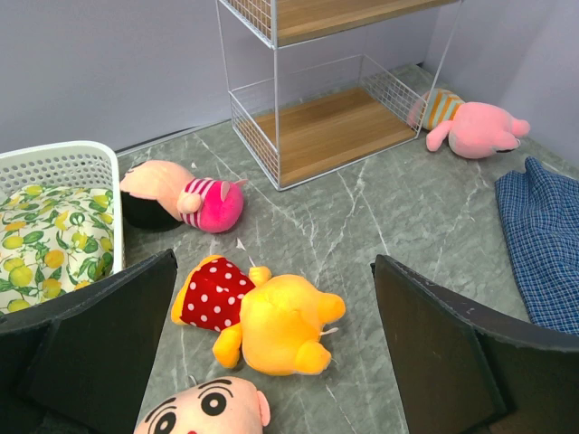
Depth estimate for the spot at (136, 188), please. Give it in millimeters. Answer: approximately 468mm
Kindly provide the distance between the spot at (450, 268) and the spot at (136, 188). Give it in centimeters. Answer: approximately 44.8cm
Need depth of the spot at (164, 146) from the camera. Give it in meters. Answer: approximately 0.663m
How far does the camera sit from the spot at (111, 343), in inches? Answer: approximately 3.8in
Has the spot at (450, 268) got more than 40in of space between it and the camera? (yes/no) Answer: no
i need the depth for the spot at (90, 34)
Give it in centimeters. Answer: approximately 50.7cm
